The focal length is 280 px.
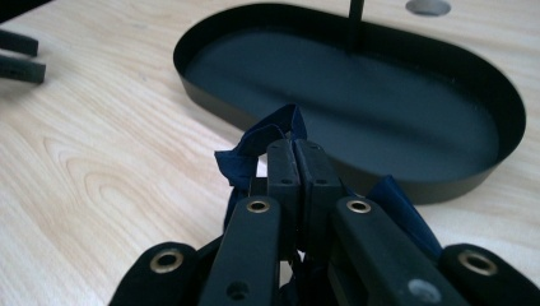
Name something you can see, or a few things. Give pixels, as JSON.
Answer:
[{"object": "blue fabric", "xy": [254, 145]}]

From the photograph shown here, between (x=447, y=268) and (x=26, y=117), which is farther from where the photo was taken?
(x=26, y=117)

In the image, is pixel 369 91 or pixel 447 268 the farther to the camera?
pixel 369 91

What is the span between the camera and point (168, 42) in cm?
33.9

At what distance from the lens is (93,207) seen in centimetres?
20.2

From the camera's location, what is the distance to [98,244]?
18.3cm

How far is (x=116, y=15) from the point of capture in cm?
40.6

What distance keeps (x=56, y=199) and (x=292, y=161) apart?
0.21 metres

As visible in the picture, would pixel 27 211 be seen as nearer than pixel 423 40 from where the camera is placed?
Yes

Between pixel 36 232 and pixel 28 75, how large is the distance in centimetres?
20.0

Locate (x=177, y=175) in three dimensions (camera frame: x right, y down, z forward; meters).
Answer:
(-0.070, 0.017, 0.212)

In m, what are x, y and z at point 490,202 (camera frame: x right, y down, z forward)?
(0.140, 0.031, 0.174)

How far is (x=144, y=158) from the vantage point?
226 mm

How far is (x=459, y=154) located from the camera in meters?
0.19

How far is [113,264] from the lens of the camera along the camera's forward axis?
0.571 ft

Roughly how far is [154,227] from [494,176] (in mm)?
232

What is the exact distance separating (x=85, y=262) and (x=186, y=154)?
0.320ft

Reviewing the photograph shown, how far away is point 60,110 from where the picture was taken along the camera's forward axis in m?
0.28
